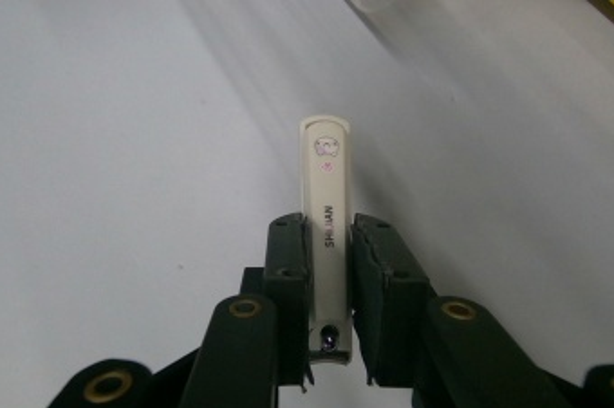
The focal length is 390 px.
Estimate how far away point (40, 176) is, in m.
0.176
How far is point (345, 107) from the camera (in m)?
0.161
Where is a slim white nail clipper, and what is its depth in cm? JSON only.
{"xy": [324, 130], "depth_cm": 9.3}
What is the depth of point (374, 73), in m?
0.163
